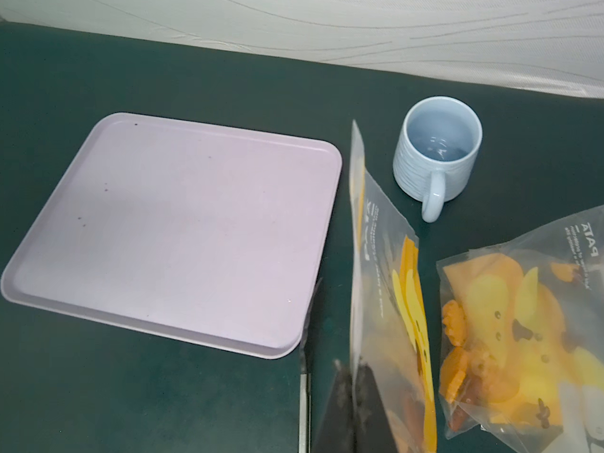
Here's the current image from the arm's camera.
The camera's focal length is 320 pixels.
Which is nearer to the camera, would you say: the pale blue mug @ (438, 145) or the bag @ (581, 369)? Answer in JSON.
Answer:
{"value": "bag"}
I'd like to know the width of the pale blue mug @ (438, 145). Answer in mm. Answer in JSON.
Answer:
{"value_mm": 89}
